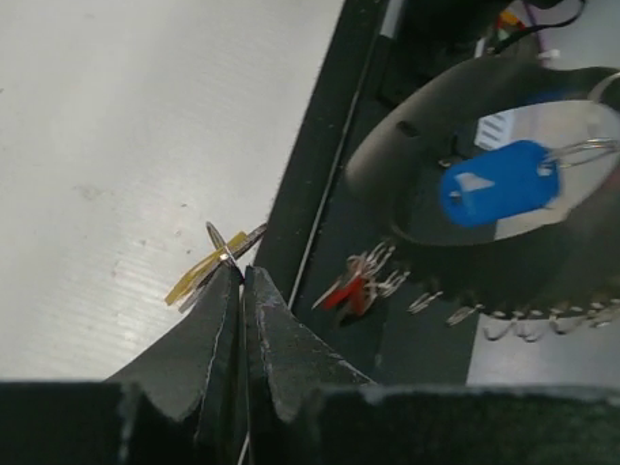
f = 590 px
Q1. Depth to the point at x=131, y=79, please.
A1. Around 39.9 centimetres.

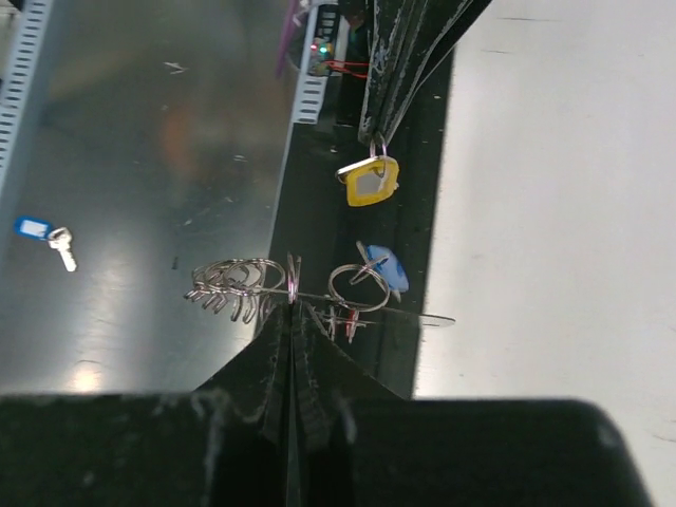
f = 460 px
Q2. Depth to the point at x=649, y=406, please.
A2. Around 43.3 centimetres.

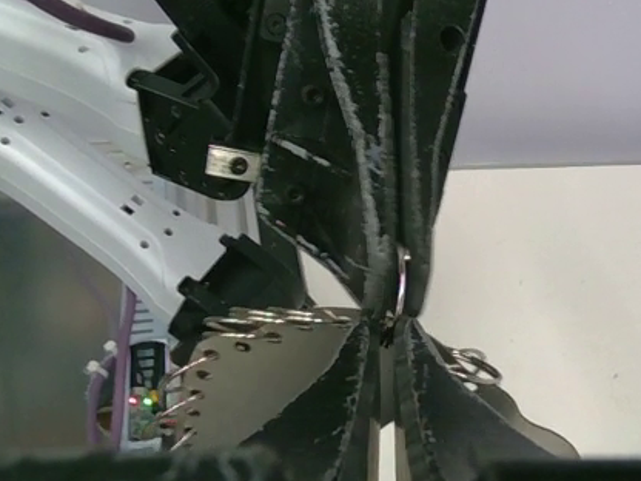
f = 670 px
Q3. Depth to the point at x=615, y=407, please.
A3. Around 57.3 centimetres.

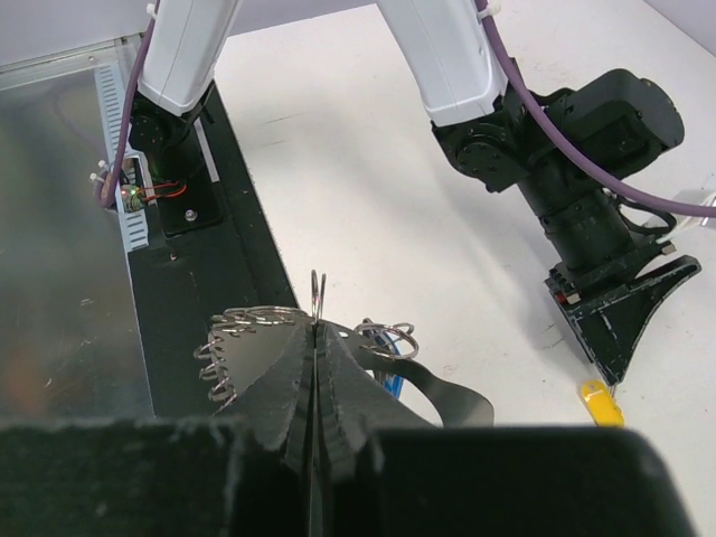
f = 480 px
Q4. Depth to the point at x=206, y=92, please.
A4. Around 49.9 centimetres.

